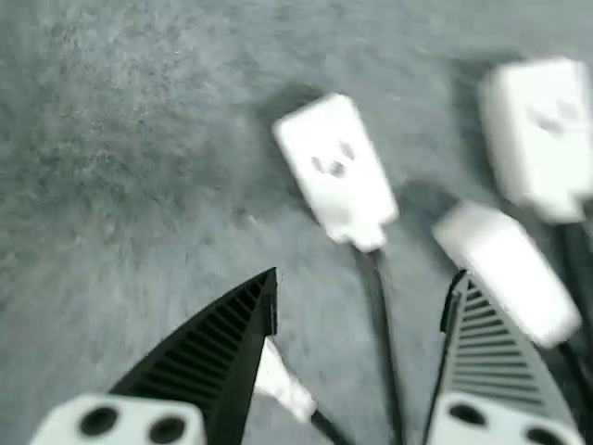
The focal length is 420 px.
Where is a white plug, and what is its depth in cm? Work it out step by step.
Location: (324, 143)
Edges: (307, 106), (376, 247)
Span in the image = sqrt((376 - 307)^2 + (247 - 106)^2) = 157 px
Real span ≈ 6.2 cm
Depth = focal length * real span / span in the image = 420 * 6.2 / 157 = 16.6 cm
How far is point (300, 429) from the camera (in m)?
0.181
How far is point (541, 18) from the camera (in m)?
0.166
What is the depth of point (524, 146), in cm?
15.6
